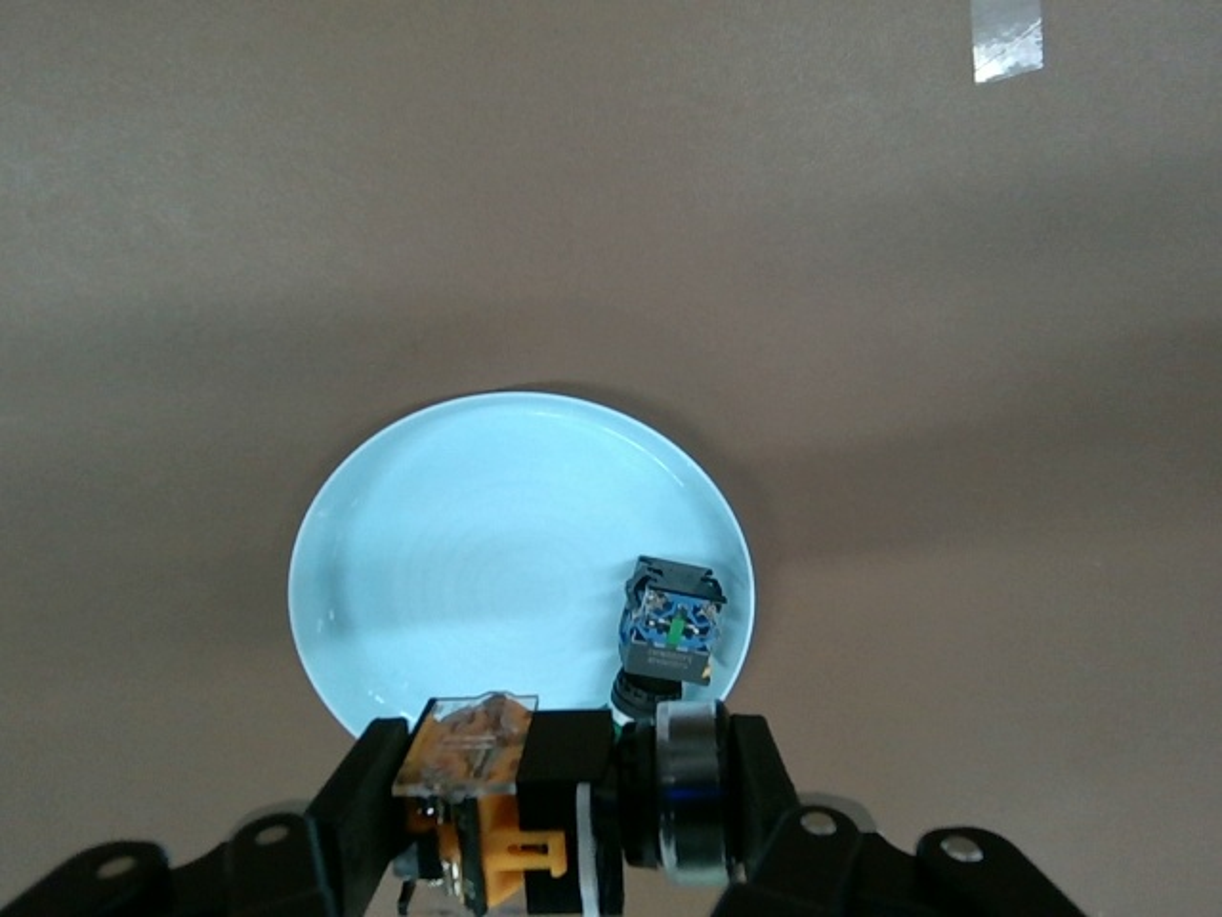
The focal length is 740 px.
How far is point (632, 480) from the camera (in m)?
0.296
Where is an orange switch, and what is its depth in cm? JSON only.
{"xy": [495, 803], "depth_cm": 13.2}
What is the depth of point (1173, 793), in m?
0.367
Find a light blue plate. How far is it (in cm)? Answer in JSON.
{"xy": [478, 554], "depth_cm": 30.4}
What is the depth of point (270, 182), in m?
0.256
